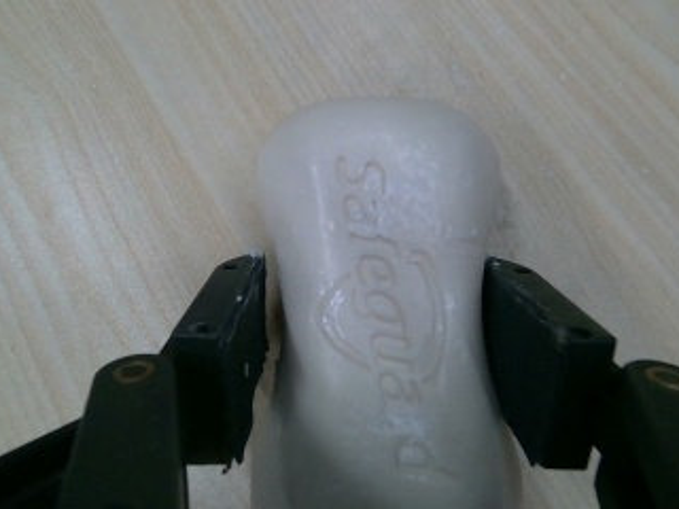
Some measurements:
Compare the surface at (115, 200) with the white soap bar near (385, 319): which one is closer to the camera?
the white soap bar near (385, 319)
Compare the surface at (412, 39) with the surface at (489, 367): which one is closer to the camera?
the surface at (489, 367)
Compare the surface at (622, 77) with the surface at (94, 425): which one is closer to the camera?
the surface at (94, 425)
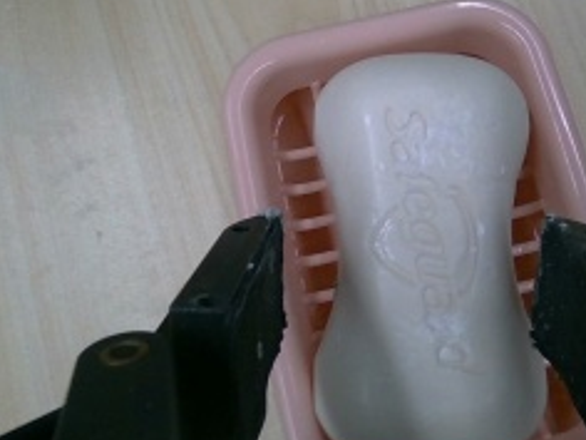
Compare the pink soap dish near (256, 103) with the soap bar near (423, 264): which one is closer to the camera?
the soap bar
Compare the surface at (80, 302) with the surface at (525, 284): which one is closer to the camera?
the surface at (525, 284)
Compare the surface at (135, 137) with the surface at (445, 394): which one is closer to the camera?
the surface at (445, 394)
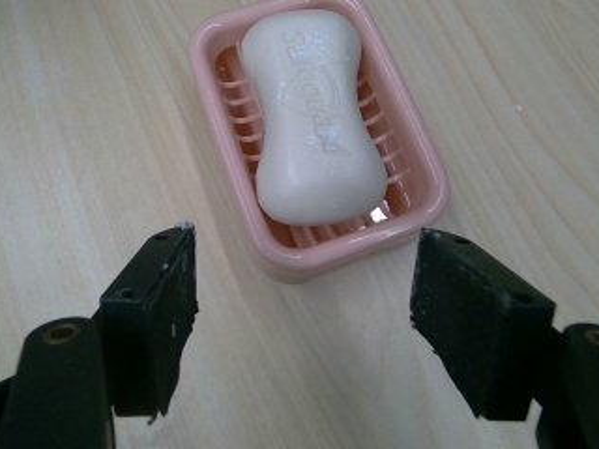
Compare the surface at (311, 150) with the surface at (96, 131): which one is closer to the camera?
the surface at (311, 150)
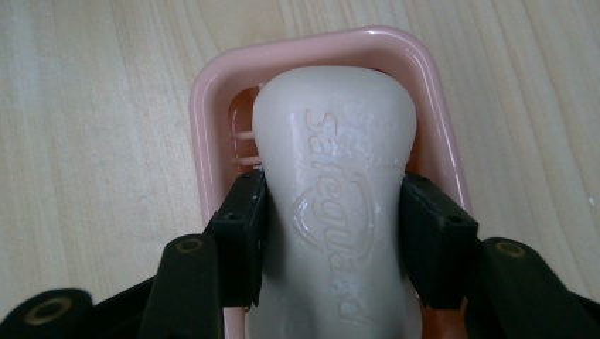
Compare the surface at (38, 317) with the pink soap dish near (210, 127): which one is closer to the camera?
the surface at (38, 317)
